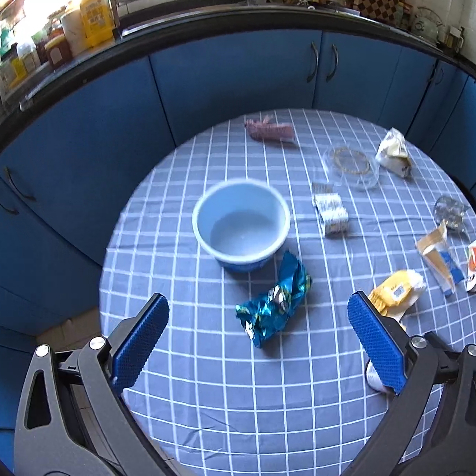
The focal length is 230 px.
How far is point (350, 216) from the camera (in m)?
0.257
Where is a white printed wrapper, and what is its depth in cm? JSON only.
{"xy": [331, 213], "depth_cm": 23.7}
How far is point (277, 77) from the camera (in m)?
0.406
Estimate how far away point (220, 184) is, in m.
0.212
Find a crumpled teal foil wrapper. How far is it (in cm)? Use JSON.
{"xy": [276, 302], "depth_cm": 18.4}
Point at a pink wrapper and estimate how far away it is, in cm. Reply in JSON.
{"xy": [268, 128], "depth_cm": 29.9}
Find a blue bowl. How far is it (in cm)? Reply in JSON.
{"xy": [241, 225], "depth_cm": 24.3}
